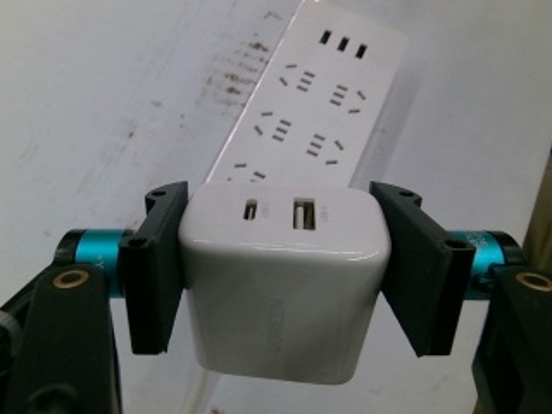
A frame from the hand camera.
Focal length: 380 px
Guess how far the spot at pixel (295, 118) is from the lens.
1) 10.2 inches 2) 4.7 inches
1) 10.2 inches
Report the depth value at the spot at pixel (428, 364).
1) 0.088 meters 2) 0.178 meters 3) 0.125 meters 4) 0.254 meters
4) 0.254 meters
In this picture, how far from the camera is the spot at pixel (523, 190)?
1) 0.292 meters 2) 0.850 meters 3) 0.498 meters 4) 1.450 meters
1) 0.292 meters
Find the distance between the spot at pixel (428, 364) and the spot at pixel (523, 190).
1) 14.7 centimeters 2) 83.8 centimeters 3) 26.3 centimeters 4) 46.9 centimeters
1) 14.7 centimeters
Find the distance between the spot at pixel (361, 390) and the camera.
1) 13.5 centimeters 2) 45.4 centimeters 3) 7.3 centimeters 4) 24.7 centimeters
4) 24.7 centimeters
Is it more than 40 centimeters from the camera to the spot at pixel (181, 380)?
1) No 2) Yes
1) No
